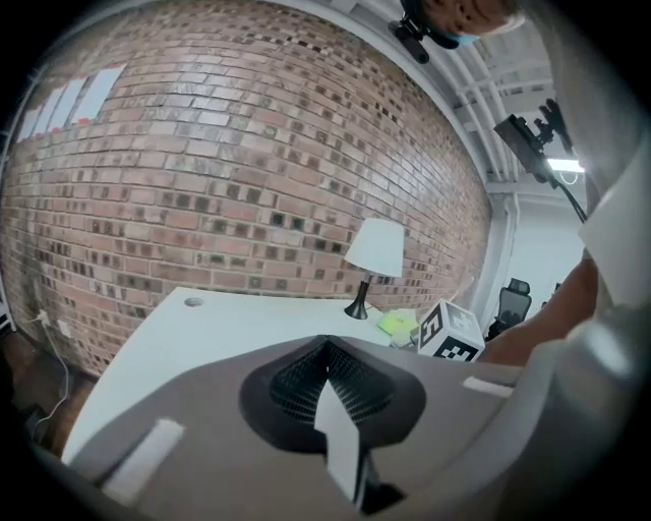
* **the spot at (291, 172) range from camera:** 0.503 meters
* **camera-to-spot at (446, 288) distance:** 1.300 meters
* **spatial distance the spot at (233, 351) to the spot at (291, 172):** 0.562 meters
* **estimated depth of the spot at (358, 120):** 0.557 meters
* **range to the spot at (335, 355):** 0.095 meters
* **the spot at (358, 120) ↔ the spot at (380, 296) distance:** 0.920 meters
